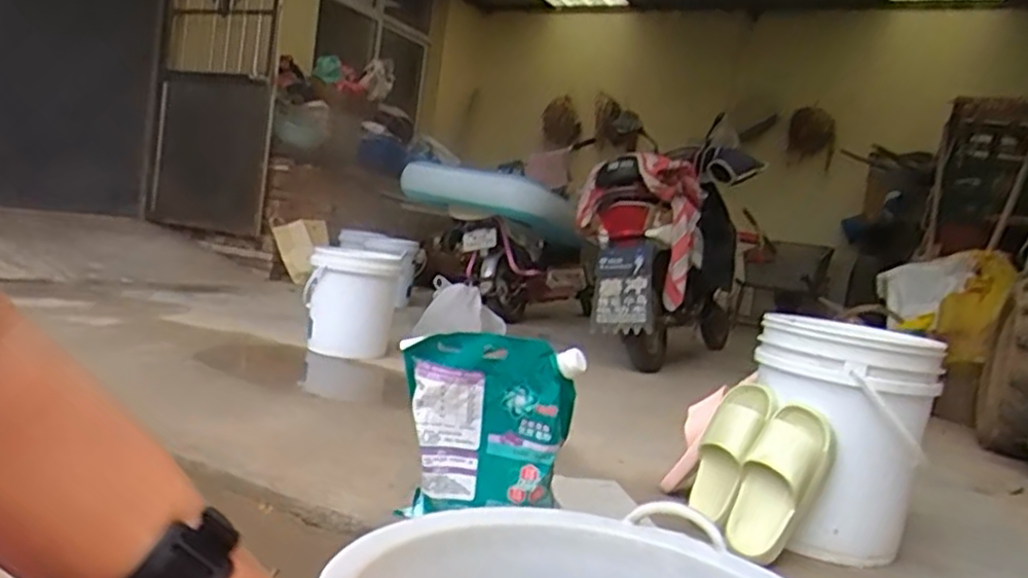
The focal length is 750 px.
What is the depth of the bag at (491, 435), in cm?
110.7
